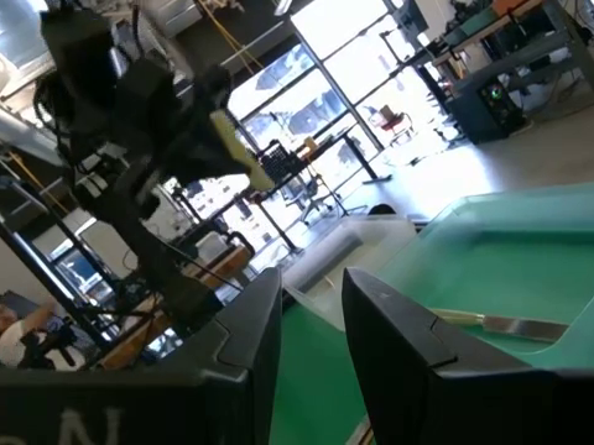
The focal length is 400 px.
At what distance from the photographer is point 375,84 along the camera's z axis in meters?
4.554

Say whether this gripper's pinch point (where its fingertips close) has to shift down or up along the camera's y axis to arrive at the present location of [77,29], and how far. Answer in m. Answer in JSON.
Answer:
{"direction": "up", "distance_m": 0.190}

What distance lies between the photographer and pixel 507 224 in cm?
46.1

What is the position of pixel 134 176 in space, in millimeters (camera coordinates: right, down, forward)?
(-156, -45, 381)

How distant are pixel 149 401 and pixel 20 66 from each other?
13.006ft

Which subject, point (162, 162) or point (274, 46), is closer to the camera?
point (162, 162)

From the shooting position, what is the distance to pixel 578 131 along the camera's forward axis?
287.7 cm

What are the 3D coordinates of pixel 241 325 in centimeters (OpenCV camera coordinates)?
(-1.0, 1.8, 7.2)

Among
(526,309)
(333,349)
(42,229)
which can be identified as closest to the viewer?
(526,309)

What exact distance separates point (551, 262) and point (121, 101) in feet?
1.419

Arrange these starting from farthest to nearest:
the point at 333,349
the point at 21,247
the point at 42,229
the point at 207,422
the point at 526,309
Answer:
the point at 42,229 → the point at 21,247 → the point at 333,349 → the point at 526,309 → the point at 207,422

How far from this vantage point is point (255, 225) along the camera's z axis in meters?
4.142

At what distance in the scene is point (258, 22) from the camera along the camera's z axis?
14.452 ft

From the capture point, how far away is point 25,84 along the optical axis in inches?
128.51

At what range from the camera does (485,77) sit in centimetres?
364.2

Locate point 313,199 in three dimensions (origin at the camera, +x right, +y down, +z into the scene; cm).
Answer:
(17.7, -25.0, 439.8)

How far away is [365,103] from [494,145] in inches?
56.83

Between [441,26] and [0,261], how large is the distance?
4687 mm

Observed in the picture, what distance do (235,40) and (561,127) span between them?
3239 mm

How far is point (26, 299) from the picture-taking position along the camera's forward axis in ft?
11.741

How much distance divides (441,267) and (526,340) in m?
0.179

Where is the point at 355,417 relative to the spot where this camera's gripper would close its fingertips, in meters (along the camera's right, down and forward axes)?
(0.049, 0.167, 0.275)

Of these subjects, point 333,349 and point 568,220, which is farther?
point 333,349

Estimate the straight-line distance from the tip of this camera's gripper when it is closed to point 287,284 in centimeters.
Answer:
69.5

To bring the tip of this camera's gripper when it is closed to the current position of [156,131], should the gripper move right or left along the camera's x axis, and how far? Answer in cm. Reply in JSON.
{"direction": "left", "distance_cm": 14.4}

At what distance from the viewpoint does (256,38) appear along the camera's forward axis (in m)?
4.405

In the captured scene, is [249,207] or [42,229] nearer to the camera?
[42,229]
